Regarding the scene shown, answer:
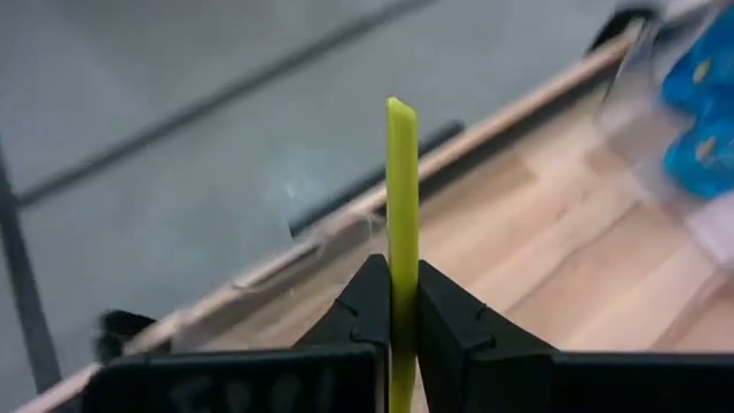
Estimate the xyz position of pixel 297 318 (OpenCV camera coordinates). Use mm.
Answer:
(-68, 101, 348)

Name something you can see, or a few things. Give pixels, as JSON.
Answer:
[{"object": "yellow brush", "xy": [400, 207]}]

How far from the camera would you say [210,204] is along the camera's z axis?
1.351m

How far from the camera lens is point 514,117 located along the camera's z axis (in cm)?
41.6

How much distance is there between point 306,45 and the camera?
1.644 meters

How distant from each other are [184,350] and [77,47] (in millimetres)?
2036

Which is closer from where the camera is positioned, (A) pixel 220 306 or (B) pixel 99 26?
(A) pixel 220 306

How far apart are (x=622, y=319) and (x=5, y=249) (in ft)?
6.032

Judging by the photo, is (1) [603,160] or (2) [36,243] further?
(2) [36,243]

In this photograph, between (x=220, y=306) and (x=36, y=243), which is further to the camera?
(x=36, y=243)

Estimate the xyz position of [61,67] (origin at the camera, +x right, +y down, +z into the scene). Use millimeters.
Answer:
(-1405, -650, 1671)

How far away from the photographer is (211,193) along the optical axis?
137.1 centimetres

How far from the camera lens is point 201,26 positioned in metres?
1.731

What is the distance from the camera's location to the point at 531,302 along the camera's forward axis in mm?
343

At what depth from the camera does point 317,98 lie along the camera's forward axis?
1525mm

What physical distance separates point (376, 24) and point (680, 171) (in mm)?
1572

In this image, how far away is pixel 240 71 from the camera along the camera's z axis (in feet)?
5.274

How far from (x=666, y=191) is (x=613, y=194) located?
5.5 centimetres
